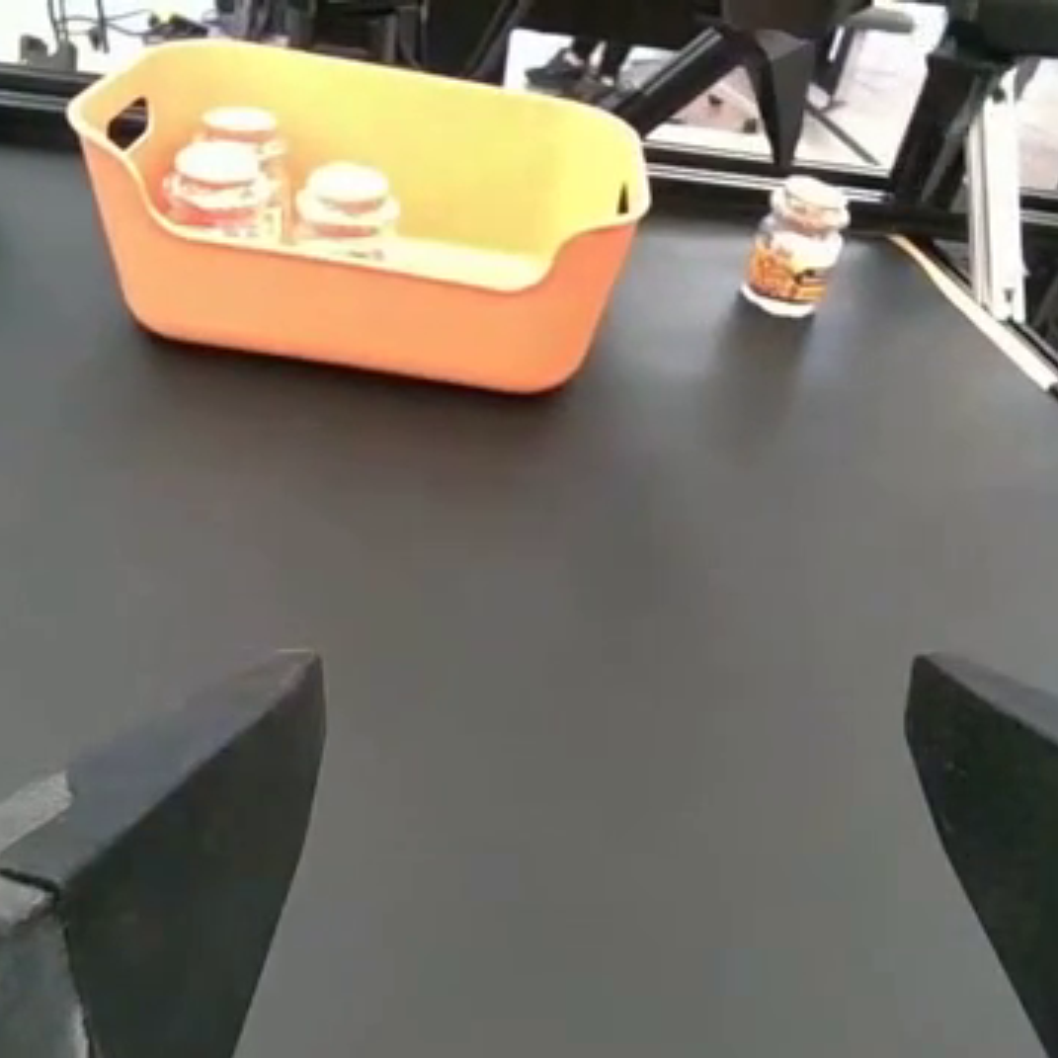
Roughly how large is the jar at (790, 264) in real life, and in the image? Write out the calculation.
Physical size ≈ 6.4 cm
Edge pixels: (775, 311), (818, 182)
Size in pixels = √((818 - 775)² + (311 - 182)²) = 136 px
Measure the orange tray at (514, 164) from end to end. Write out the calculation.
Physical size ≈ 18.9 cm
Edge pixels: (90, 172), (625, 255)
Size in pixels = √((625 - 90)² + (255 - 172)²) = 541 px
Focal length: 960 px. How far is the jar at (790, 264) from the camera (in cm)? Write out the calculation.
Distance from the camera = focal length × physical size / size in pixels = 960 × 6.4 / 136 = 45.2 cm
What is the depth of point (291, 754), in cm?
9.5
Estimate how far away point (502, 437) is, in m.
0.363
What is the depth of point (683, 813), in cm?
24.6
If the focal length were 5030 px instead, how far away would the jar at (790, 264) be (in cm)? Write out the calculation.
Distance from the camera = focal length × physical size / size in pixels = 5030 × 6.4 / 136 = 236.7 cm
